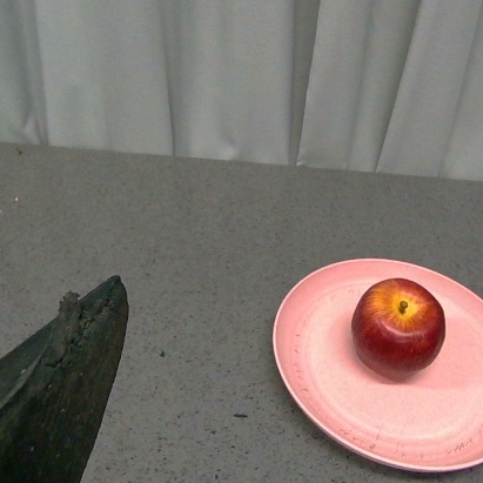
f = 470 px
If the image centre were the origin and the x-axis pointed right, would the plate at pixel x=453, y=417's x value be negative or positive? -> Positive
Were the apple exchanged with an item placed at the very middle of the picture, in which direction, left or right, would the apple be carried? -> Left
